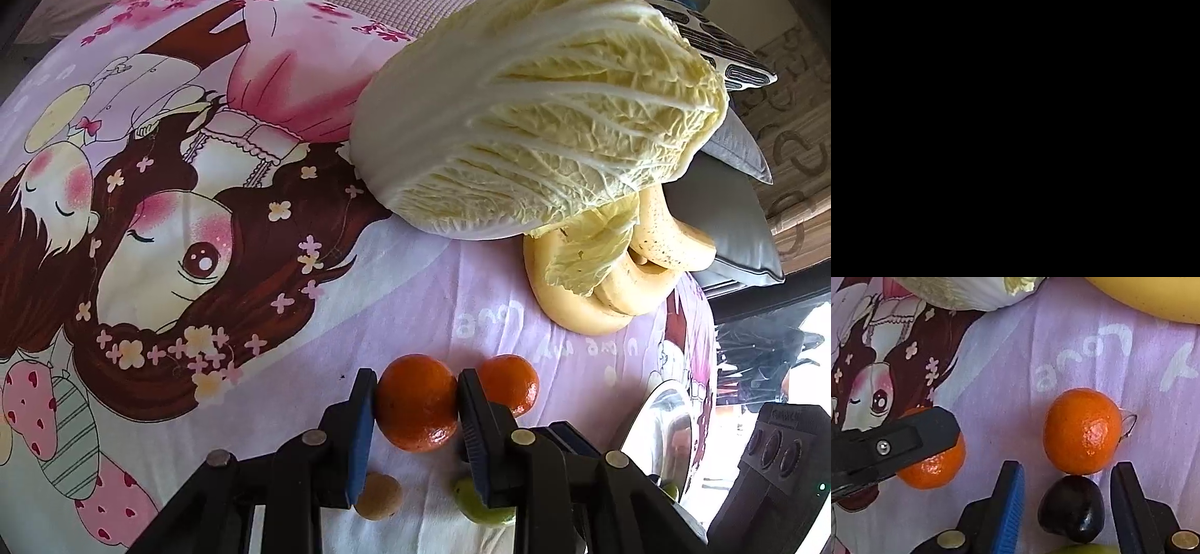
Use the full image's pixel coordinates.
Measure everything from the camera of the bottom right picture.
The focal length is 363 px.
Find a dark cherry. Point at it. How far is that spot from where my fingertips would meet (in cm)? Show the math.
Where the fingertips would meet: at (1066, 475), depth ≈ 12.9 cm
Dark cherry: at (1072, 509), depth ≈ 14.2 cm
Ahead = object depth - fingertip depth = 14.2 - 12.9 = 1.3 cm
Right of the fingertips ≈ 0.3 cm
Down from the fingertips ≈ 1.9 cm
Distance = √(ahead² + right² + down²) = √(1.3² + 0.3² + 1.9²) = 2.3 cm
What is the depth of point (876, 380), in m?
0.27
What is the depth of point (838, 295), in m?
0.36
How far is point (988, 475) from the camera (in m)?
0.19
